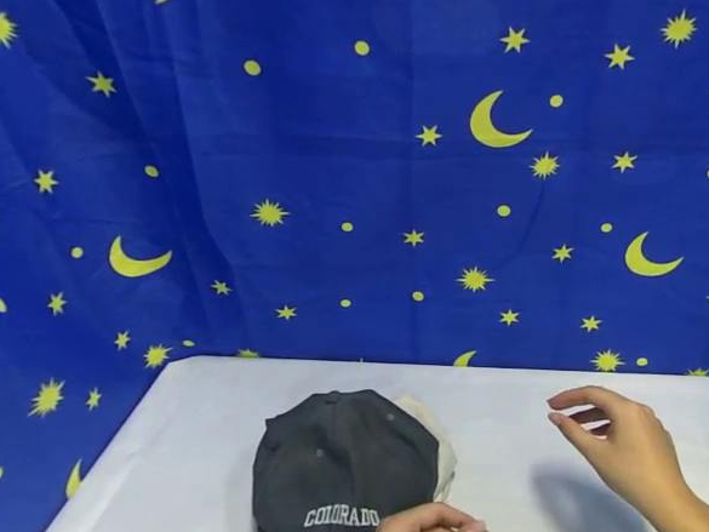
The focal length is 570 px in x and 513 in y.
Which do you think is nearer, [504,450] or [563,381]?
[504,450]

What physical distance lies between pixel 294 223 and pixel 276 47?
22.0cm

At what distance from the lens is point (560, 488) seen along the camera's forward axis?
621 millimetres

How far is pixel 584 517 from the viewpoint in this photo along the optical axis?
0.579 meters

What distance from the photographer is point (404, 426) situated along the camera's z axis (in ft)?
1.895

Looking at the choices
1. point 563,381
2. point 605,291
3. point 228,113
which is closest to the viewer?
point 228,113

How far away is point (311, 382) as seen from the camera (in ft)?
2.642

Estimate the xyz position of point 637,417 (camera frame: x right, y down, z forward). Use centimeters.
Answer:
(24.6, 14.9, 46.8)

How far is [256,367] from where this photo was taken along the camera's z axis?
843 millimetres

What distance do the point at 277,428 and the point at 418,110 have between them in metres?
0.398

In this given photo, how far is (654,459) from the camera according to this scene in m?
0.450

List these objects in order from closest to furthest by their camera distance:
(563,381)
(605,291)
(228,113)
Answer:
(228,113) < (605,291) < (563,381)

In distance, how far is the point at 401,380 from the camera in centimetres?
78.6

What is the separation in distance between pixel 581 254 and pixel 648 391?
0.232m

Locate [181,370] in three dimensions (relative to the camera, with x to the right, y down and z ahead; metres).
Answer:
(-0.232, 0.160, 0.846)

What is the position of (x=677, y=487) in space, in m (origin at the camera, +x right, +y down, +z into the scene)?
(0.265, 0.204, 0.436)

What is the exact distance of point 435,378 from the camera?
0.788 metres

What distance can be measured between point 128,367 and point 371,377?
304 millimetres

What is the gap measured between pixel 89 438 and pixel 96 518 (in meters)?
0.094

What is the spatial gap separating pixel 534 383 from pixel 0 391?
595 millimetres

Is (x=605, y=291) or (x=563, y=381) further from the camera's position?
(x=563, y=381)

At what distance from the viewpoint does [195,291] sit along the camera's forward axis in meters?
0.788
